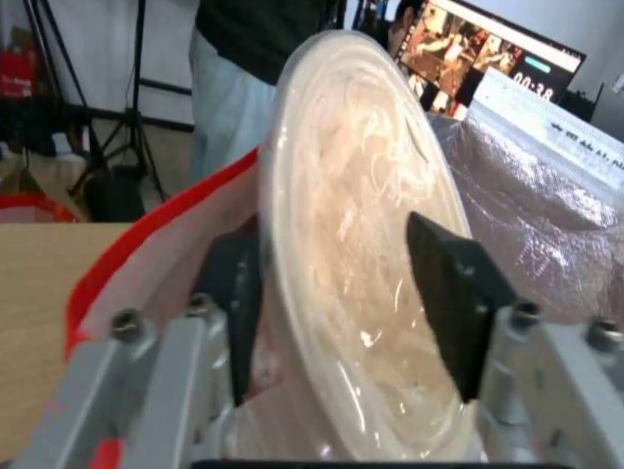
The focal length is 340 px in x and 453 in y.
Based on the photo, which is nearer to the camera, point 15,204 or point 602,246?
point 602,246

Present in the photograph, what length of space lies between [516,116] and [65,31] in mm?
2645

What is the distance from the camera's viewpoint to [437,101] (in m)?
1.337

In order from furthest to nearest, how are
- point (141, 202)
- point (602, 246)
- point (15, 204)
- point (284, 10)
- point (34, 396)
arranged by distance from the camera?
point (141, 202) → point (15, 204) → point (284, 10) → point (34, 396) → point (602, 246)

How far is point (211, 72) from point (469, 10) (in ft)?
3.286

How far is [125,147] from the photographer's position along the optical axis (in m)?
1.829

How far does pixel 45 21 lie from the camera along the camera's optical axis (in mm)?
1999

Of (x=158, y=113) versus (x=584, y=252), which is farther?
(x=158, y=113)

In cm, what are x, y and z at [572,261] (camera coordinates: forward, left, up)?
(26.9, -20.6, -1.6)

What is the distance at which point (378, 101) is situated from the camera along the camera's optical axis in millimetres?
187

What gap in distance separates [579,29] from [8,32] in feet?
16.737

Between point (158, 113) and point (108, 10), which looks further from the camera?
point (158, 113)

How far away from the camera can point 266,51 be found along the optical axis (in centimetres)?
92.6

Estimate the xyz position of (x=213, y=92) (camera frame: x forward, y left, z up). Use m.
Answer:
(0.944, 0.273, 0.292)

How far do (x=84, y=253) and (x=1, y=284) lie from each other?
9.0 cm

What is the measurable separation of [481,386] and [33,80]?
8.480ft

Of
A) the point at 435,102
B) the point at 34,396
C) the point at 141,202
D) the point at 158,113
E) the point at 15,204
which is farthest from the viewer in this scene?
the point at 158,113

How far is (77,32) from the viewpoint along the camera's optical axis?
2146mm

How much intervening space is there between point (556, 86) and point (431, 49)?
49.8 cm

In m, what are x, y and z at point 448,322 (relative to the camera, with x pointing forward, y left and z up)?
(0.108, -0.043, -0.021)

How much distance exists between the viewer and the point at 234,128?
95.7 cm

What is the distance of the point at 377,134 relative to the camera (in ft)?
0.606

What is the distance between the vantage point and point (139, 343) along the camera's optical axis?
0.081 m
